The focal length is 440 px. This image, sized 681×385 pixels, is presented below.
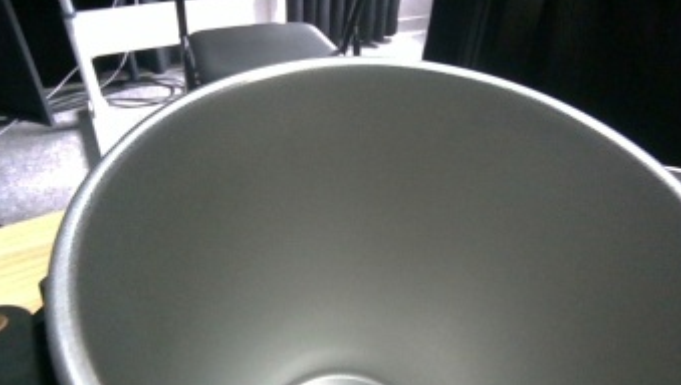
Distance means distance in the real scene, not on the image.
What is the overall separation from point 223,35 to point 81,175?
2.212 feet

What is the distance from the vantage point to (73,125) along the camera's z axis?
161.4 centimetres

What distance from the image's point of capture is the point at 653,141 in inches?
46.56

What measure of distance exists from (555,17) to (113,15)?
142.7 centimetres

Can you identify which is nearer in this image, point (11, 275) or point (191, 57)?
point (11, 275)

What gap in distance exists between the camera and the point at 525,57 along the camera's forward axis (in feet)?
4.818

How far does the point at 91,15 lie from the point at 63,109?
18.01 inches

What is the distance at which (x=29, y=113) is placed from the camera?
53.87 inches

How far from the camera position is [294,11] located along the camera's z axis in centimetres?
204.5

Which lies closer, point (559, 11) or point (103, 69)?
point (559, 11)

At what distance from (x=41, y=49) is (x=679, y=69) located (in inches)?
81.86

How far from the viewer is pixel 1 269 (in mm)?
291

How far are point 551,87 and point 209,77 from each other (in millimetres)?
1069

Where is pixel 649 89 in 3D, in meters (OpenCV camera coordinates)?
(0.811, -0.271, 1.172)

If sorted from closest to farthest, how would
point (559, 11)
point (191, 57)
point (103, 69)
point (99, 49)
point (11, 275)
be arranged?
1. point (11, 275)
2. point (191, 57)
3. point (559, 11)
4. point (99, 49)
5. point (103, 69)

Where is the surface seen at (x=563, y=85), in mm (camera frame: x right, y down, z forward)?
(692, -334, 1383)

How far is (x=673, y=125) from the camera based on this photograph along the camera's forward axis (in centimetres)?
113.6

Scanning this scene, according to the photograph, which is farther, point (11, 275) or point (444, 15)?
point (444, 15)

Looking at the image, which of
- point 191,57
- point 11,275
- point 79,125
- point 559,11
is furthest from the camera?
point 79,125

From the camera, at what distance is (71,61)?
1706 millimetres

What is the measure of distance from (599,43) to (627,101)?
186mm

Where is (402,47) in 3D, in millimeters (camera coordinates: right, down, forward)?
(330, -778, 2364)

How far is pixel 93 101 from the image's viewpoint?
5.151 ft
